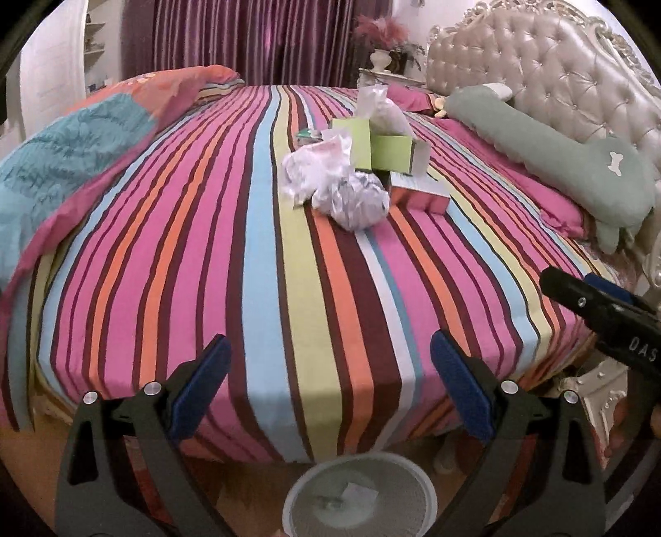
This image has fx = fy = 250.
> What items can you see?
Bed, striped bedding, boxes, crumpled wrapping, bin, dog-shaped cushion, curtains, flowers, gripper
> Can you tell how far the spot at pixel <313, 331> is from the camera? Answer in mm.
195 mm
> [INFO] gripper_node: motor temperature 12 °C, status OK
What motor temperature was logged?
12 °C
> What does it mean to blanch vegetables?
Boil them briefly, then cool them in ice water
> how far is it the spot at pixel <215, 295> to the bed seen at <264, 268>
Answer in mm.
51 mm
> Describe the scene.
A bedroom has a large bed with a colourful striped cover and a padded, ornate headboard. Small boxes and crumpled wrapping sit in a pile on the bed, with a long grey-green dog-shaped cushion near the headboard. A white bin stands on the floor in front, between the dark jaws of a gripper.
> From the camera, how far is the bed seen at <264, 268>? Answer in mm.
228 mm
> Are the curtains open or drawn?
The purple curtains at the back are drawn.
